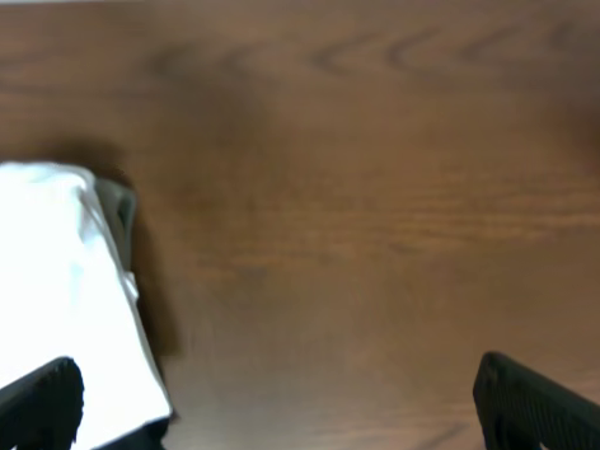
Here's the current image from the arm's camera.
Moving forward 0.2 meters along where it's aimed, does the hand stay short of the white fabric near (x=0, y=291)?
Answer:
nope
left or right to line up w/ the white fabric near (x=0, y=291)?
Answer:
left
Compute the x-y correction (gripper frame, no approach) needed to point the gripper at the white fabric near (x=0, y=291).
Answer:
left by 0.181 meters, down by 0.086 meters
